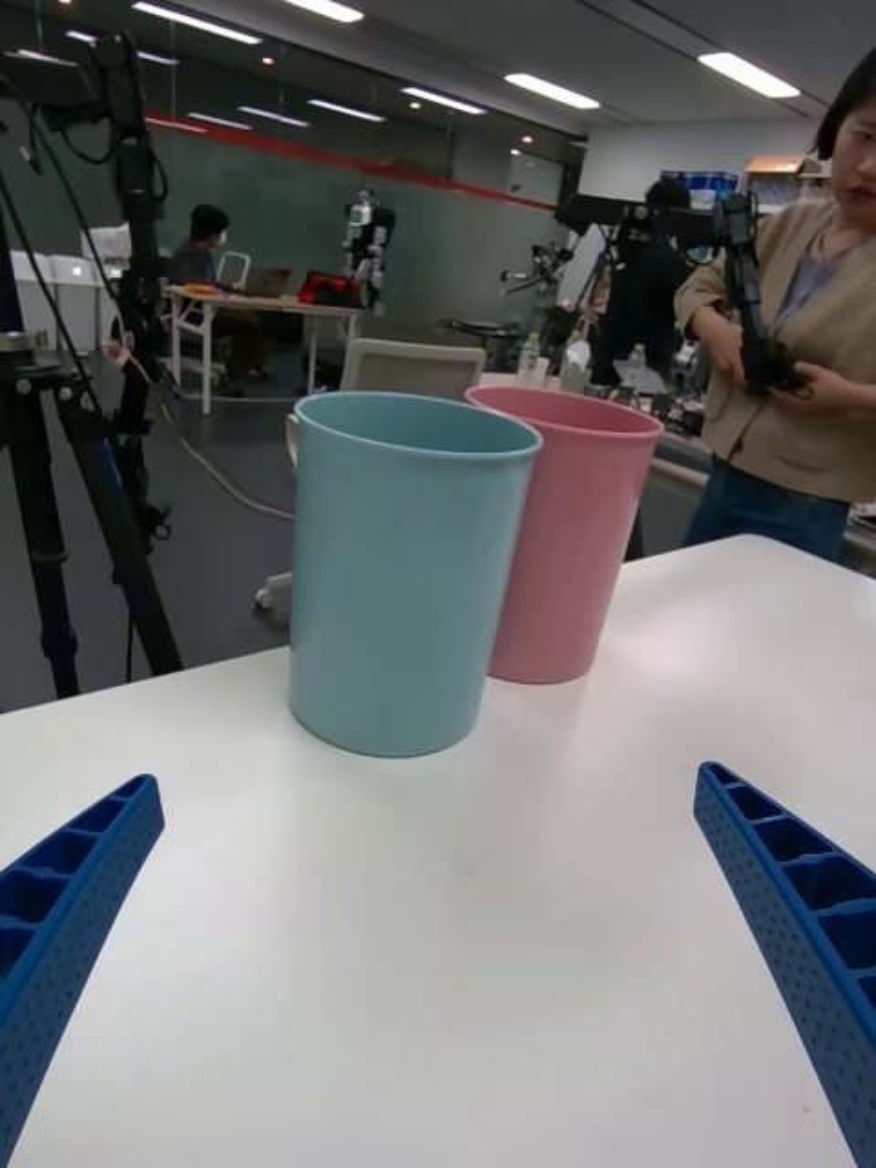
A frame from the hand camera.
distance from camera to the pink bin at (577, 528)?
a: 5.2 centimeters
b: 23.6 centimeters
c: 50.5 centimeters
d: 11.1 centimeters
c: 50.5 centimeters
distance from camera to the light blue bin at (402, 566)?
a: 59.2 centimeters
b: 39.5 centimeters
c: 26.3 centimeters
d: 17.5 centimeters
b: 39.5 centimeters
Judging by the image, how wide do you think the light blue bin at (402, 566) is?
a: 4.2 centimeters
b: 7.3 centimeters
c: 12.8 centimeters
c: 12.8 centimeters
